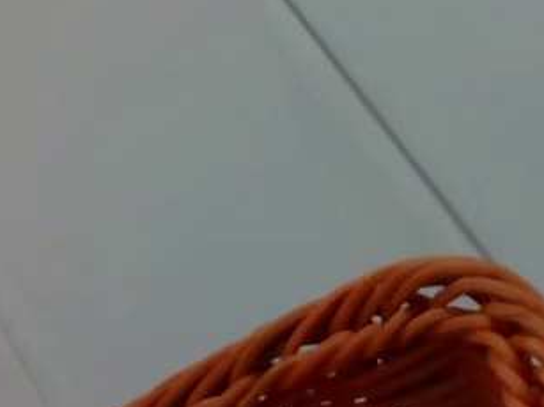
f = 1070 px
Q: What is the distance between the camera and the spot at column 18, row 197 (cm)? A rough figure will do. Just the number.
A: 63
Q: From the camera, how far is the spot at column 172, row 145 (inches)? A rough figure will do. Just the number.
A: 22
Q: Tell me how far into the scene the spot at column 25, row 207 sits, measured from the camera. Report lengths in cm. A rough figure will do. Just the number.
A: 63
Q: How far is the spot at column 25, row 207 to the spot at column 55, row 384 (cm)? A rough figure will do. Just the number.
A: 10
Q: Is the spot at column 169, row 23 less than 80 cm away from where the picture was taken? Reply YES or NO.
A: YES.
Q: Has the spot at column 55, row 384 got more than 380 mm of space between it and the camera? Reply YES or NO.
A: YES.
